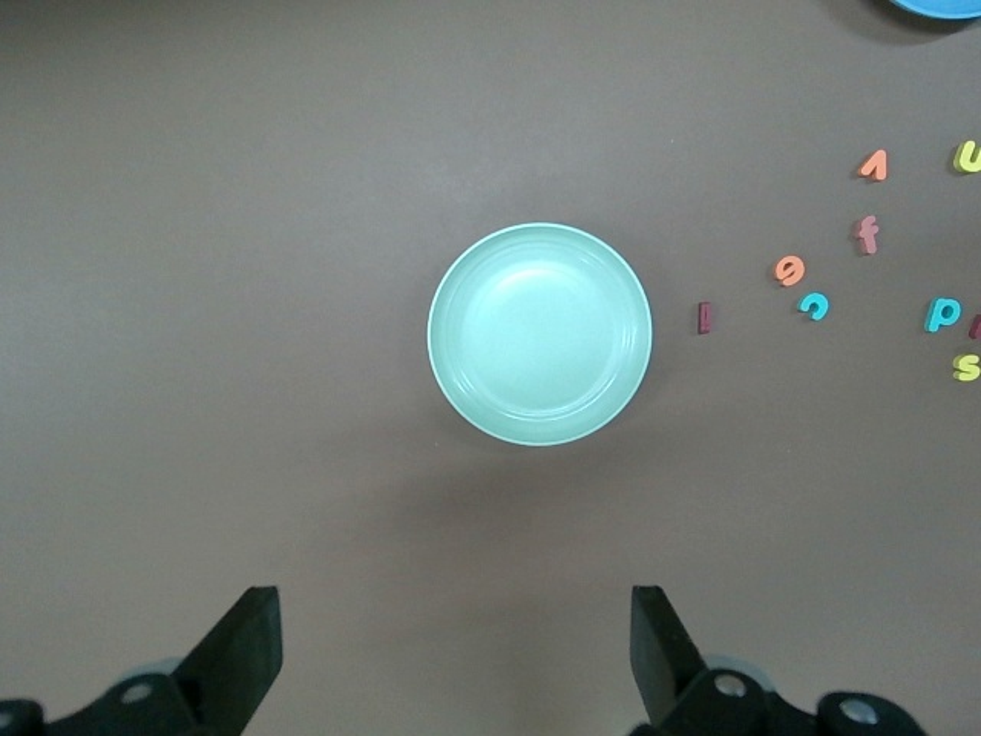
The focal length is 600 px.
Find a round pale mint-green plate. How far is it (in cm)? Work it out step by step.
Location: (540, 315)
Edge pixels: (428, 335), (652, 335)
Apparent size = 652 − 428 = 224 px
Actual size ≈ 19.7 cm
Depth = focal length × actual size / apparent size = 600 × 19.7 / 224 = 52.8 cm
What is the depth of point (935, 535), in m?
0.579
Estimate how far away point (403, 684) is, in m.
0.609
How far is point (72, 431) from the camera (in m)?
0.566
